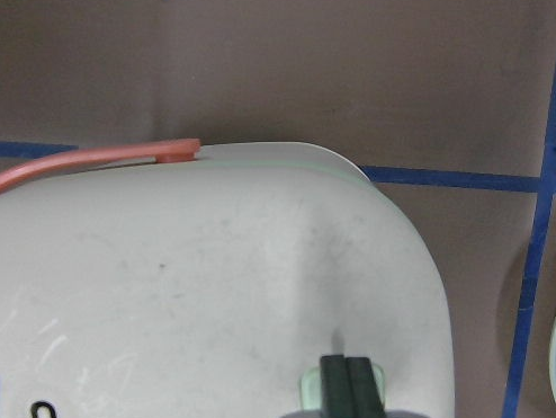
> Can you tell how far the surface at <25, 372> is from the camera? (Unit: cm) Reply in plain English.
From the lens, the surface at <25, 372> is about 16.5 centimetres away.
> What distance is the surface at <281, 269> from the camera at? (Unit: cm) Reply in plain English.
The surface at <281, 269> has a depth from the camera of 15.5 centimetres.
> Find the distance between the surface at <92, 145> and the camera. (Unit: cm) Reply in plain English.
From the lens, the surface at <92, 145> is about 33.9 centimetres away.
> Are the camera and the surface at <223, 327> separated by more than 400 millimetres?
No
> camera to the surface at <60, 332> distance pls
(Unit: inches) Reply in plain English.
From where the picture was taken, the surface at <60, 332> is about 6.4 inches away.
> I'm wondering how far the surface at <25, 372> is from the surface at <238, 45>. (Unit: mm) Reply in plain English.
From the surface at <238, 45> to the surface at <25, 372> it is 222 millimetres.
